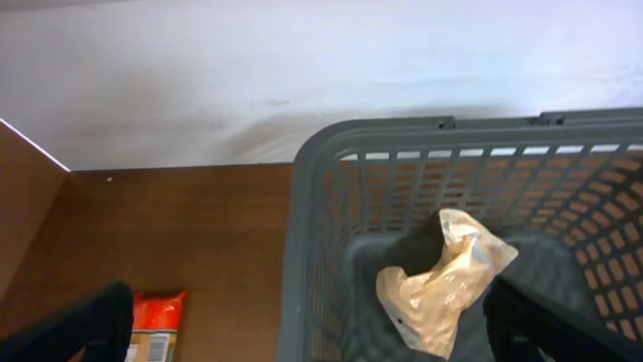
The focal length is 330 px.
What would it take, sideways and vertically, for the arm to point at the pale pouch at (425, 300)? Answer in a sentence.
That's 5.5in right and 10.6in down.
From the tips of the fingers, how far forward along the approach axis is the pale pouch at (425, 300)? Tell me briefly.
Close to 10.1in.
